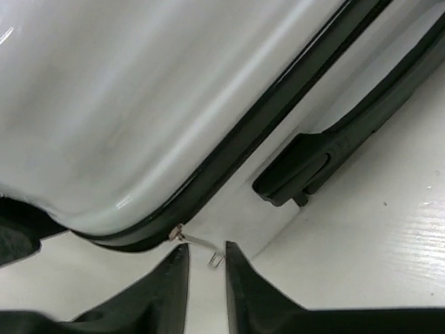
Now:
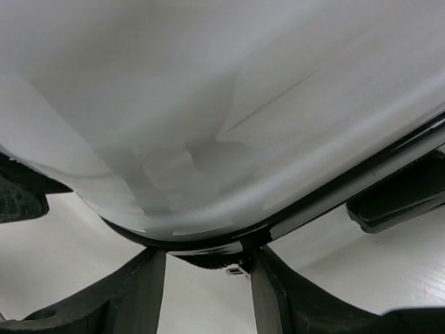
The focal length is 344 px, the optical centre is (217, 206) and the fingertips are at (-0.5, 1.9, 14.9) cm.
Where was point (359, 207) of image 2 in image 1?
[258, 186]
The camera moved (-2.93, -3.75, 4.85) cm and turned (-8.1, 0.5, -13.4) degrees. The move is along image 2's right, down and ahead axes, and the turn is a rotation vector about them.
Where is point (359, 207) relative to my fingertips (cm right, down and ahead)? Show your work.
Match in image 1: (258, 186)
Lens distortion: small
Without the rotation = (258, 186) rotated by (8.1, -0.5, 13.4) degrees = (265, 147)
Disparity in x = 265 - 359 = -94 px
Pixels from centre = 265 - 217 = 48 px
Depth = (focal length * move right - pixels from centre * move ahead) / disparity = (344 * (-2.93) - 48 * 4.85) / (-94) = (-1007.92 - 232.8) / (-94) = -1240.72 / (-94) = 13.2 cm
Right of the camera = (x - centre x) * depth / focal length = (359 - 217) * 13.2 / 344 = 5.4 cm
Down from the camera = (y - centre y) * depth / focal length = (207 - 206) * 13.2 / 344 = 0.0 cm
From the fingertips = (right, down, depth) - fingertips = (5.4, 0.0, 13.2) - (-0.5, 1.9, 14.9) = (5.9, -1.9, -1.7) cm
Between the fingers? no
